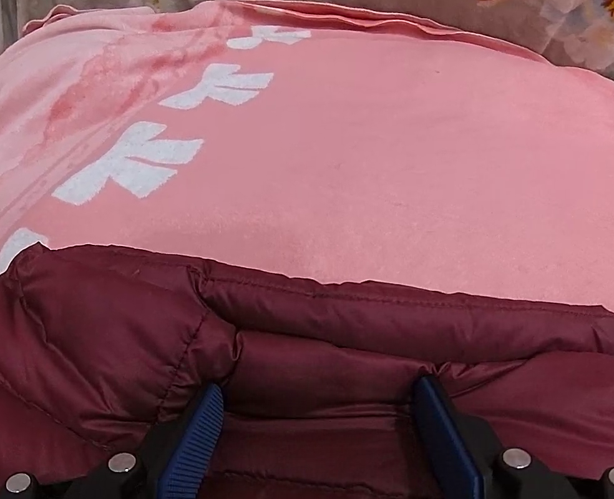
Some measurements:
**Is the separation between point [392, 380] and the camera under 0.3 m?
[A] No [B] Yes**
B

**So which is further, point [374, 421] or point [465, 54]?
[A] point [374, 421] [B] point [465, 54]**
B

**In this picture, how far from the camera is the dark maroon quilted puffer jacket @ [378, 335]?
[A] 0.12 m [B] 0.23 m**
A

**Which is nearer to us in this shot, point [574, 425] or the pink blanket @ [378, 148]?
[A] point [574, 425] [B] the pink blanket @ [378, 148]**
A

**What's the distance from my viewpoint to point [209, 140]?
[A] 0.63 m [B] 0.30 m**
B

**Measure the straight-line distance from point [574, 425] to the pink blanket @ [378, 148].
[A] 0.67 m [B] 0.39 m [C] 0.23 m**
C

**Point [344, 59] is how far from the camera?
[A] 1.28 m [B] 0.72 m [C] 0.41 m [D] 2.27 m**
C

**How much distance separates the camera from point [99, 449]?
[A] 0.30 m [B] 0.06 m [C] 0.17 m [D] 0.10 m**
D

